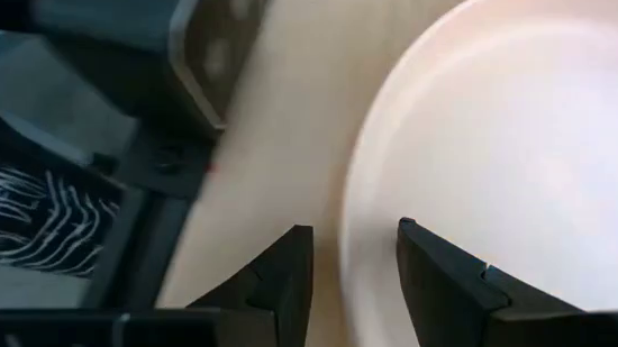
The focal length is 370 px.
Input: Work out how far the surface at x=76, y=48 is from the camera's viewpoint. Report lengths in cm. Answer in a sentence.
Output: The surface at x=76, y=48 lies at roughly 7.1 centimetres from the camera.
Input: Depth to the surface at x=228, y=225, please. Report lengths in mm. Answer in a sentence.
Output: Measured from the camera, the surface at x=228, y=225 is 107 millimetres away.
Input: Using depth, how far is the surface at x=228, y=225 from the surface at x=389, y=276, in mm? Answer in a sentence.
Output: The direct distance between the surface at x=228, y=225 and the surface at x=389, y=276 works out to 49 millimetres.
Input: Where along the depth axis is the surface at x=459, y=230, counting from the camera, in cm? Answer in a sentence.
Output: Seen from the camera, the surface at x=459, y=230 lies at a depth of 11.1 centimetres.
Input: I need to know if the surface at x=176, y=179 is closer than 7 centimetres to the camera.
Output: no
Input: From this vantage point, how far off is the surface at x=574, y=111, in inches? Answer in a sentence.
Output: The surface at x=574, y=111 sits 4.8 inches from the camera.
